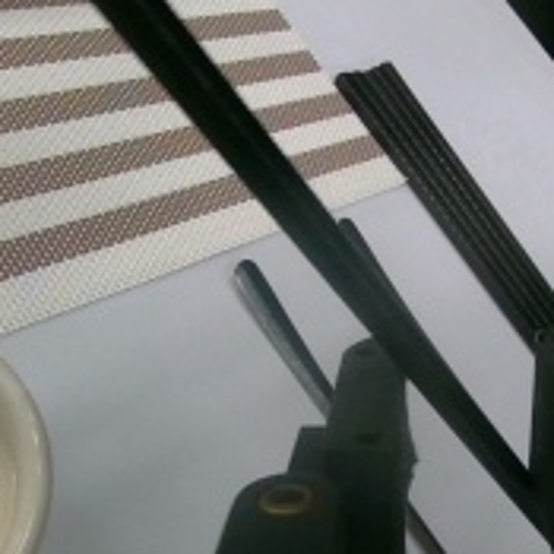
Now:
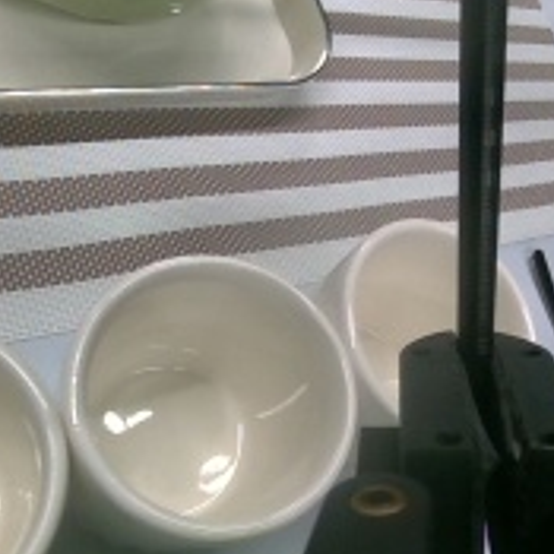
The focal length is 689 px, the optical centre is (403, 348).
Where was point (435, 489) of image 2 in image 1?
on the gripper
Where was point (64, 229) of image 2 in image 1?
out of view
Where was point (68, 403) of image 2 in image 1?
out of view
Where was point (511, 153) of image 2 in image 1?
[192, 138]
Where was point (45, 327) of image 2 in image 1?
out of view
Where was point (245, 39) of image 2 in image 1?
out of view
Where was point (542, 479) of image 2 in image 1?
on the gripper
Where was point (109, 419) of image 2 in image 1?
out of view
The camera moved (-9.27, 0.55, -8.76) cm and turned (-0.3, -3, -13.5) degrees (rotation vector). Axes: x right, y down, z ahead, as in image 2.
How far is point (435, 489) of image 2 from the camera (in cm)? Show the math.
Match in image 1: it moves with the camera, so can't triangulate
Estimated depth ≈ 8.0 cm
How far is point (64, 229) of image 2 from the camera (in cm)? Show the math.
Match in image 1: out of view, so can't triangulate
Estimated depth ≈ 20.5 cm
